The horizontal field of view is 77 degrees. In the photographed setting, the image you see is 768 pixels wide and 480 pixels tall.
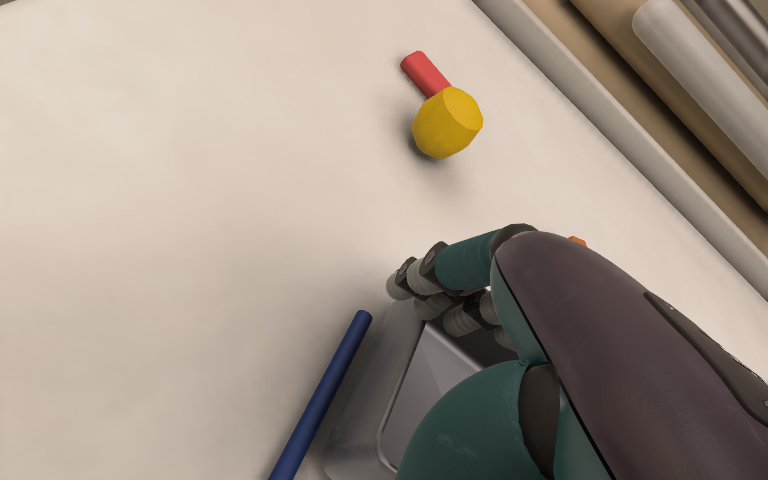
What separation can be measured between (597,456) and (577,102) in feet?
2.024

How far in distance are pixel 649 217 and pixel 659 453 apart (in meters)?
0.595

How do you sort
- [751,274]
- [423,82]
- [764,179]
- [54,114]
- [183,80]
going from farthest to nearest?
[764,179] → [751,274] → [423,82] → [183,80] → [54,114]

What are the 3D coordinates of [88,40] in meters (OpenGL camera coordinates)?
(-0.159, 0.107, -0.260)

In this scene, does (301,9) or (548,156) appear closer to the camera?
(301,9)

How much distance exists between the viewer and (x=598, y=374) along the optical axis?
0.274 ft

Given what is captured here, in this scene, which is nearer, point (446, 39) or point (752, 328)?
point (446, 39)

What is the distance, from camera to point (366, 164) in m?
0.342

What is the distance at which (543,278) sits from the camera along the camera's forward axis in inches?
4.35

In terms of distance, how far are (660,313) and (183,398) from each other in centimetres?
18.8

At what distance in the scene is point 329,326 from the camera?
0.265 meters

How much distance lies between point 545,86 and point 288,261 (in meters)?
0.451

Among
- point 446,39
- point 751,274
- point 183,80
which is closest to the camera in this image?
point 183,80

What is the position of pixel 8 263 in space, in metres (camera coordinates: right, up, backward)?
(-0.151, -0.009, -0.194)

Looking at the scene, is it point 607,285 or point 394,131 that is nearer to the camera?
point 607,285

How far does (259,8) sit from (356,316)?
0.238 meters

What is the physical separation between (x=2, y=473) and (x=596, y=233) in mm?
484

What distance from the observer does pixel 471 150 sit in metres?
0.428

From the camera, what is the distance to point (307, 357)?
250mm

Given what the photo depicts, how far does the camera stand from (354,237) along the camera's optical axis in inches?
12.00

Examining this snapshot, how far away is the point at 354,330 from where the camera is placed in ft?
0.861

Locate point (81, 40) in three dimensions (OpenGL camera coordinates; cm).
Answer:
(-16.1, 10.6, -25.8)

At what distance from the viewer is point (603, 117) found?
0.616 m
